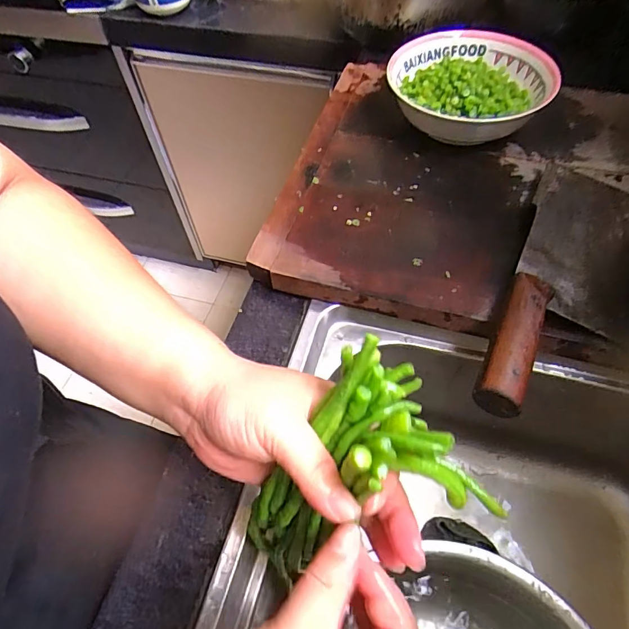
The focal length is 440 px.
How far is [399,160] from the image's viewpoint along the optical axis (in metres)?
0.50

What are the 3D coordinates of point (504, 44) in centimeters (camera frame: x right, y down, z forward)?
(22.7, -32.2, 53.0)

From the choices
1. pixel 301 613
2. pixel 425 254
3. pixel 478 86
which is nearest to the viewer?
pixel 301 613

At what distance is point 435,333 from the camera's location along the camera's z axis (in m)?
0.40

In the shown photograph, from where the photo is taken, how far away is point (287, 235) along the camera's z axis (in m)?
0.44

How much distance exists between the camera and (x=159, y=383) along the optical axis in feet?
0.78

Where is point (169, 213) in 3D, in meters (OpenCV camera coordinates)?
(-0.416, -0.289, 1.269)

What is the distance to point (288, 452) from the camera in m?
0.20

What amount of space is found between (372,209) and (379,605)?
0.35m

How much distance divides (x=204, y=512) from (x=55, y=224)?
0.734 feet

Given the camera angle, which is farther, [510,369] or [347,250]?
[347,250]

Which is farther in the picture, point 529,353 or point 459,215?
point 459,215

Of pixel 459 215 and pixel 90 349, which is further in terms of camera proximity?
pixel 459 215

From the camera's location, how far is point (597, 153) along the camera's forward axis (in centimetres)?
49.4

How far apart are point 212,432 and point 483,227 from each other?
1.109 feet

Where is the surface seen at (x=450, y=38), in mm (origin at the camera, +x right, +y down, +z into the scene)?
(165, -335, 538)

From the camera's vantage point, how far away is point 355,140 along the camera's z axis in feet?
1.74

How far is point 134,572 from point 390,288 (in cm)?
29.1

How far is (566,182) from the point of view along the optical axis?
17.95 inches

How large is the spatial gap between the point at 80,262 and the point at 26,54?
100.8cm

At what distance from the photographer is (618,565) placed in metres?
0.46

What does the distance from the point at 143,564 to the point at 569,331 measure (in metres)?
0.37

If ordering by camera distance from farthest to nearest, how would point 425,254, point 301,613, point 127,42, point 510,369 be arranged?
point 127,42 → point 425,254 → point 510,369 → point 301,613
